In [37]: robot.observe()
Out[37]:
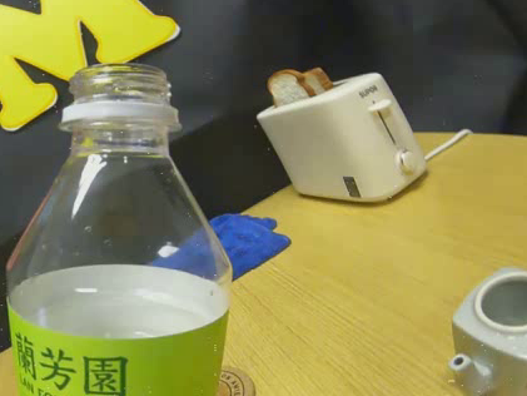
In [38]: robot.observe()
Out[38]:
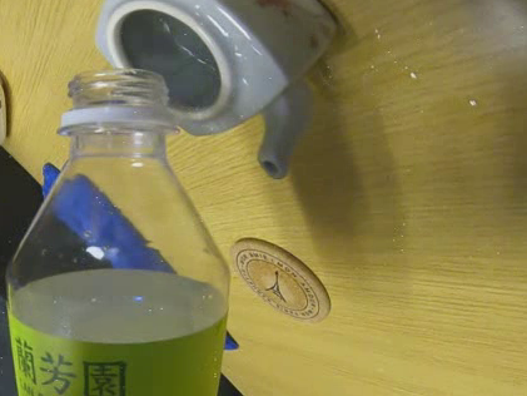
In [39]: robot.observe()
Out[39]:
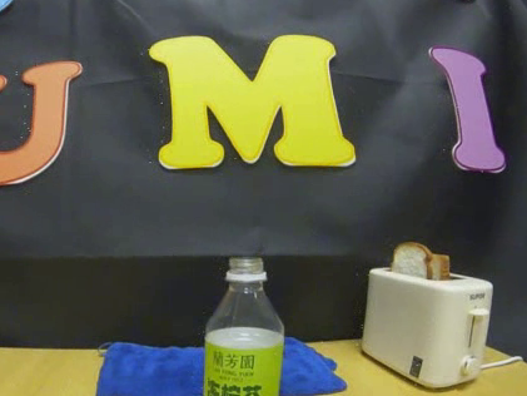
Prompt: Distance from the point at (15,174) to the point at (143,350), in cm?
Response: 41.2

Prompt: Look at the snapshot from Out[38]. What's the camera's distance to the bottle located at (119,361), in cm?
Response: 7.0

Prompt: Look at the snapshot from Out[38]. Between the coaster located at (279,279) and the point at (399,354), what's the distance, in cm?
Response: 12.7

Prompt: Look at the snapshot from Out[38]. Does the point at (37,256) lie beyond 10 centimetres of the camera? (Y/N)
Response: N.

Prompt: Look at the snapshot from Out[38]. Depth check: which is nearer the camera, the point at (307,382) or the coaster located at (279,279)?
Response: coaster located at (279,279)

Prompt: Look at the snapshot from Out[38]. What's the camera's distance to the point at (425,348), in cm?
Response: 26.7

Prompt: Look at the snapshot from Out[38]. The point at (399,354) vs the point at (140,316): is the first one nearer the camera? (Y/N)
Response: N.

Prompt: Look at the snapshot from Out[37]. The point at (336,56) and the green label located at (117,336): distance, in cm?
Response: 76.3

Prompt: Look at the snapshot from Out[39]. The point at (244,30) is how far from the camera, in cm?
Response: 71.9

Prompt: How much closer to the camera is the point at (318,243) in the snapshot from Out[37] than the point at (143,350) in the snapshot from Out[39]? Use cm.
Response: 8.0

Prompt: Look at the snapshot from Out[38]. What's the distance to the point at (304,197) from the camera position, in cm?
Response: 25.0

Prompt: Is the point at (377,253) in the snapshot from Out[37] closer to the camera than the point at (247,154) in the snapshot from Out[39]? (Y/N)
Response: Y.

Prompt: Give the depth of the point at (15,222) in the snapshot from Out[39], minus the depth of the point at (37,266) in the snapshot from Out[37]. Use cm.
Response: 50.2

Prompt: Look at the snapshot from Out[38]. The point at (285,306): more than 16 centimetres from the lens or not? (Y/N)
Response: Y.

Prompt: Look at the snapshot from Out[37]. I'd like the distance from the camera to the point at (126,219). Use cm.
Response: 8.6

